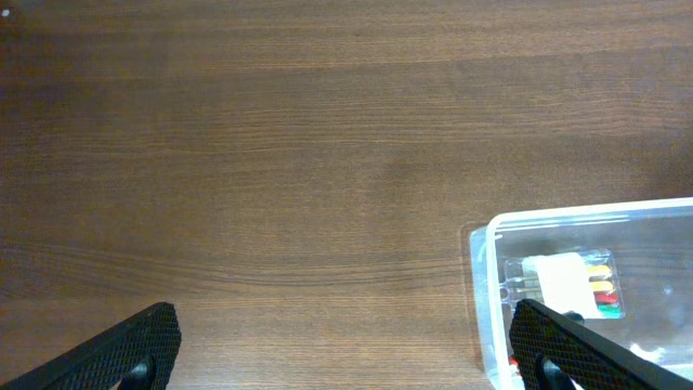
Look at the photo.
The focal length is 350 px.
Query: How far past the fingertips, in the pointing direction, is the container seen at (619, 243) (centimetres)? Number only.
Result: 25.7
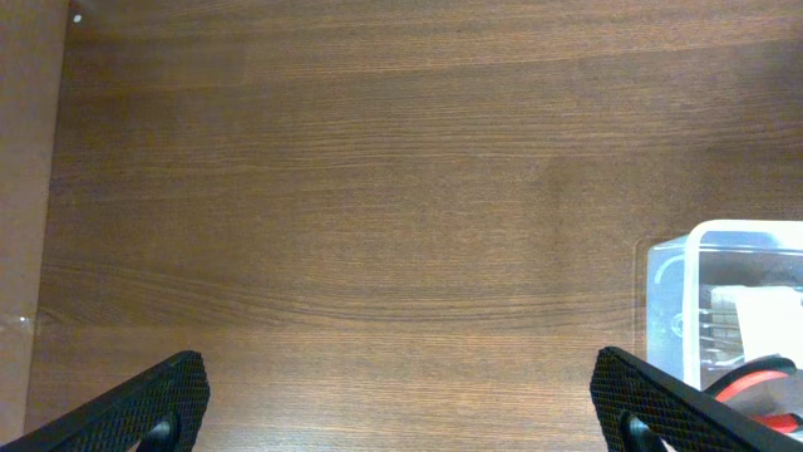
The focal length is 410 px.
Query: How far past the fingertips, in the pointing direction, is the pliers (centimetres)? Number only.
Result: 19.5
